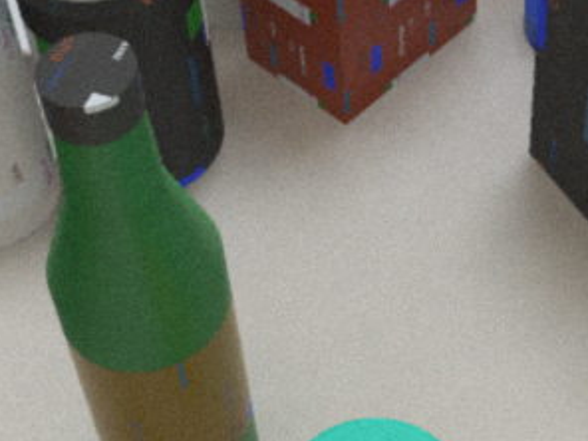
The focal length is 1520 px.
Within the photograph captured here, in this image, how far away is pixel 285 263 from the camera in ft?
2.226

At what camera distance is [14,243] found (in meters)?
0.691

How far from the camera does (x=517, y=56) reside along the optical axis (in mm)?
745

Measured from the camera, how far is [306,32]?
697mm

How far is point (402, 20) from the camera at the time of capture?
2.328ft

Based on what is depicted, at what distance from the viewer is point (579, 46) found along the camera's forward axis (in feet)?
2.010

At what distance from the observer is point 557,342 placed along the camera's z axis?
64.2cm

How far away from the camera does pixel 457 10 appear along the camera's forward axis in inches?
29.27

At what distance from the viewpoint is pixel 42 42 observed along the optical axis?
63.1 centimetres
